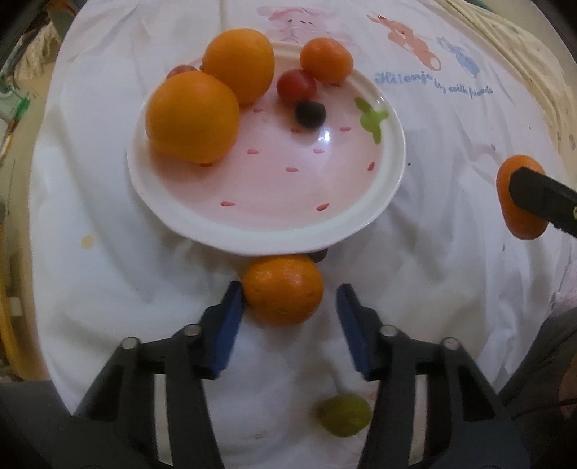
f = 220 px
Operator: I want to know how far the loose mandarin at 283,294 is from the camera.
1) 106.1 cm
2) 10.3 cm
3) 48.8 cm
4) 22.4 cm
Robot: 2
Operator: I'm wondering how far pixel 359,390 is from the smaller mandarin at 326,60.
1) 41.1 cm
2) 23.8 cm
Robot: 2
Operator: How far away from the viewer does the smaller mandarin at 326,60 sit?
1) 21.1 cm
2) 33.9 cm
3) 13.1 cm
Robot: 3
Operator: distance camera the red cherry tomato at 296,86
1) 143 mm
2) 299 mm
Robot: 1
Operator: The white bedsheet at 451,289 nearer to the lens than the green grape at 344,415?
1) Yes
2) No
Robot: 2
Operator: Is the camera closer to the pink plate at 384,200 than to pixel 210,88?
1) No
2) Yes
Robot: 1
